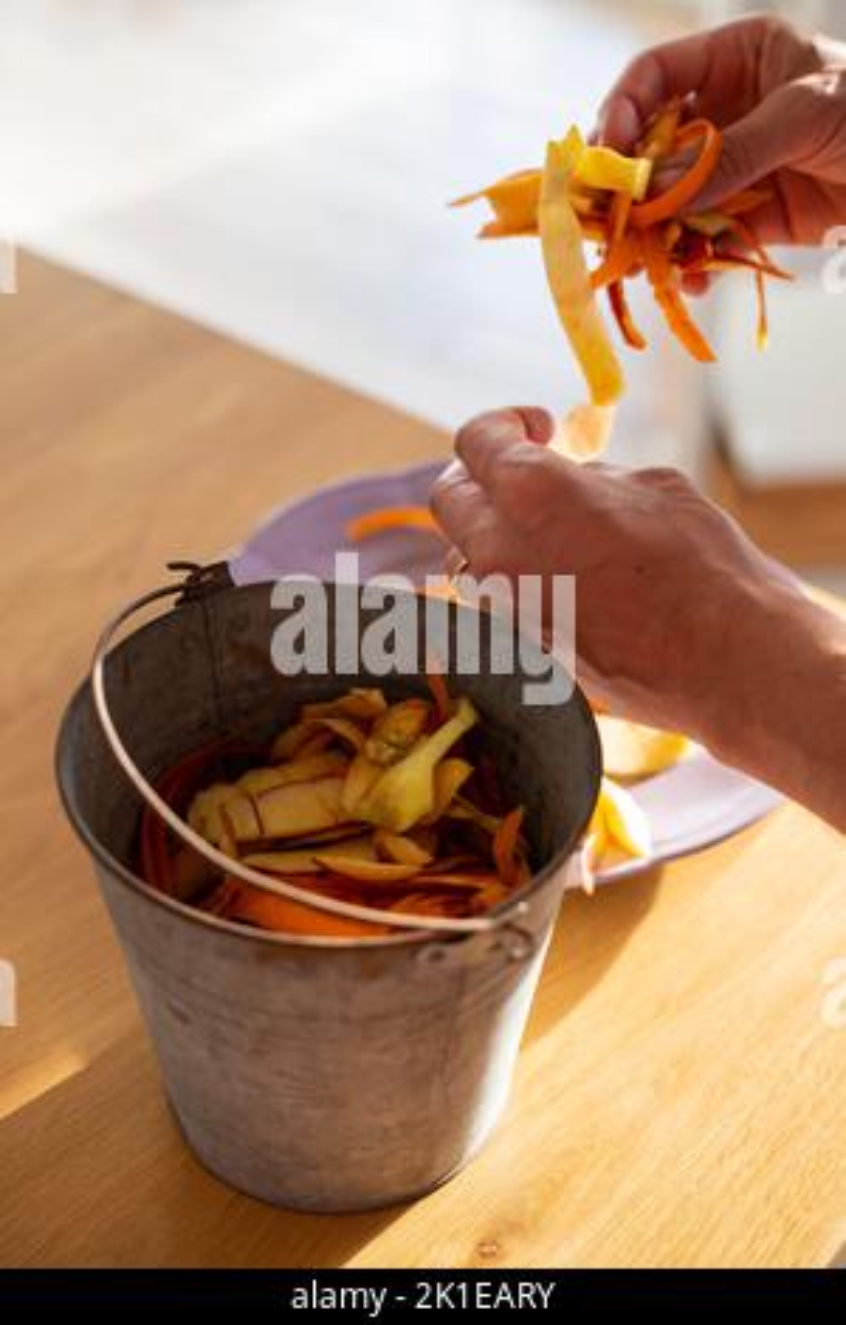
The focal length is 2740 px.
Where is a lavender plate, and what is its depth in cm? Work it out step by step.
Location: (415, 556)
Edge pixels: (291, 506), (731, 833)
Span in the image = sqrt((731 - 291)^2 + (833 - 506)^2) = 548 px
Actual span ≈ 24.2 cm
Depth = focal length * actual span / span in the image = 2740 * 24.2 / 548 = 121.0 cm
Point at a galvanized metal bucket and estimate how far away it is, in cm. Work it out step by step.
Location: (305, 1005)
Edge pixels: (193, 587), (413, 1191)
Span in the image = sqrt((413 - 193)^2 + (1191 - 587)^2) = 643 px
Actual span ≈ 21.0 cm
Depth = focal length * actual span / span in the image = 2740 * 21.0 / 643 = 89.5 cm
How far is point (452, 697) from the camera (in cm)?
98.2
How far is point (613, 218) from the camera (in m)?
1.11
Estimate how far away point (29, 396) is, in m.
1.37
